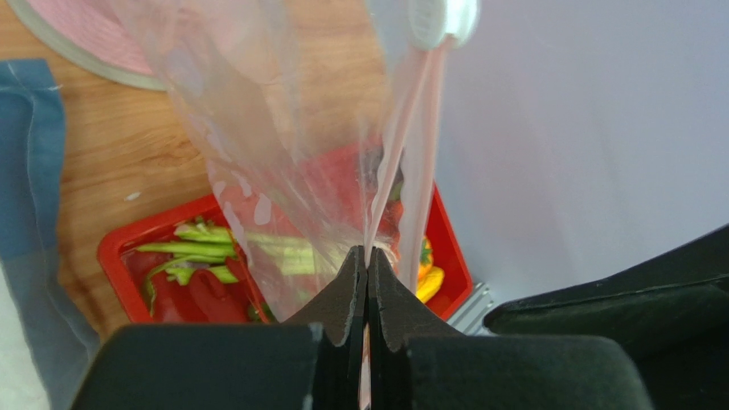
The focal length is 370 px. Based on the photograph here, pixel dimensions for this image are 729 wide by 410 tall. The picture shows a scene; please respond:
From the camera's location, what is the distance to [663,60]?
46.4cm

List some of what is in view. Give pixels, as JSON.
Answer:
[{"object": "zipper", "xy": [431, 122]}]

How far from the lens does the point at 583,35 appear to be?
0.510 metres

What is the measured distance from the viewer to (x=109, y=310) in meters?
0.352

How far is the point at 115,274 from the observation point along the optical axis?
295 mm

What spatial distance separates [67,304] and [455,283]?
492 mm

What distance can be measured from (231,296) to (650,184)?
57.1 cm

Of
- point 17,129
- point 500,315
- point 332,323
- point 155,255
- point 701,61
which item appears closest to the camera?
point 332,323

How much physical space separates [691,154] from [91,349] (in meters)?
0.693

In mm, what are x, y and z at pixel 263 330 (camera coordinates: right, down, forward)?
(-10, 11, 33)

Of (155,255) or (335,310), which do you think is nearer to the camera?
(335,310)

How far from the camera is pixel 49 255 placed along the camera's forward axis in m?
0.279

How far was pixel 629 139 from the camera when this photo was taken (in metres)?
0.517

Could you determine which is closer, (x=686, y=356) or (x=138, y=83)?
(x=686, y=356)

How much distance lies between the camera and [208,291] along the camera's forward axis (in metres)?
0.369

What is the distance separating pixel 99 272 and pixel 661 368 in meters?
0.428

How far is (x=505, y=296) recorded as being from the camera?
2.453 ft

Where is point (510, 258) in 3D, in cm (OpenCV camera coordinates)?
(27.1, 9.7, 70.8)
